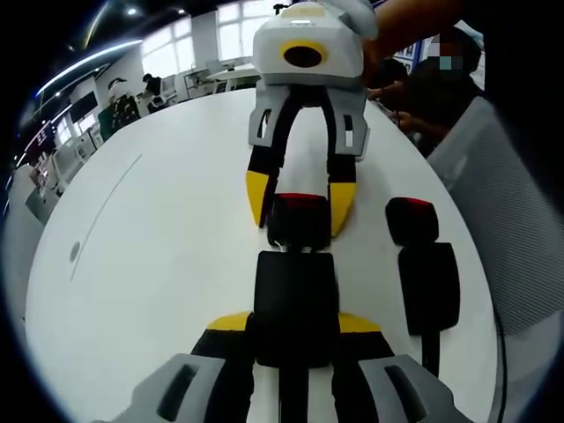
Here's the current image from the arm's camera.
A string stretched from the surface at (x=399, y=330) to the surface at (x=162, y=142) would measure 19.0 inches.
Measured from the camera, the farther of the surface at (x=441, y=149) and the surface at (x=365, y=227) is the surface at (x=441, y=149).
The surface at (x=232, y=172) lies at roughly 8.6 inches from the camera.
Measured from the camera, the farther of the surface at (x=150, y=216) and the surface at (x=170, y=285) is the surface at (x=150, y=216).
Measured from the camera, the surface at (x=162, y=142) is 12.0 inches away.
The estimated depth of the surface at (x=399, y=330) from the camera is 4.3 inches.
